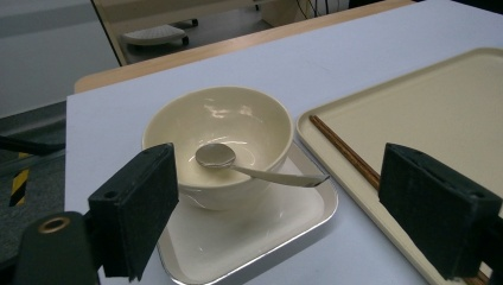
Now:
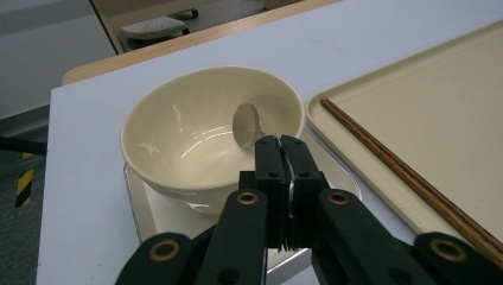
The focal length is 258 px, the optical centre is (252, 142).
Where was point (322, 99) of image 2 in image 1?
[310, 115]
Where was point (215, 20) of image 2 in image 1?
[214, 30]
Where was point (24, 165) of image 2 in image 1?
[20, 165]
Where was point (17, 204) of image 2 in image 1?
[11, 204]
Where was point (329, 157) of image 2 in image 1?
[314, 166]
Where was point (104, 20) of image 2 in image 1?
[107, 27]
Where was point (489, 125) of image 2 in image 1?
[449, 143]
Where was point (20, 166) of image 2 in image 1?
[16, 166]
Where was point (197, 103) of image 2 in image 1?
[203, 116]
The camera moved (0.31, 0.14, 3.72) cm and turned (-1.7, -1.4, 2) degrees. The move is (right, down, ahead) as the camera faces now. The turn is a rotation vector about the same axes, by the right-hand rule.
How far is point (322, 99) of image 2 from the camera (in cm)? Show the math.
Match in image 1: (310, 115)
Lens distortion: small
Without the rotation = (310, 115) rotated by (1.7, 1.4, -2) degrees = (316, 105)
Parallax in x = 316 - 322 = -6 px, too small to triangulate
Depth ≈ 27.0 cm
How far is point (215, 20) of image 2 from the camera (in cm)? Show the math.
Match in image 1: (214, 30)
Lens distortion: small
Without the rotation = (214, 30) rotated by (1.7, 1.4, -2) degrees = (216, 23)
Parallax in y = 23 - 20 = 3 px, too small to triangulate
Depth ≈ 192.3 cm
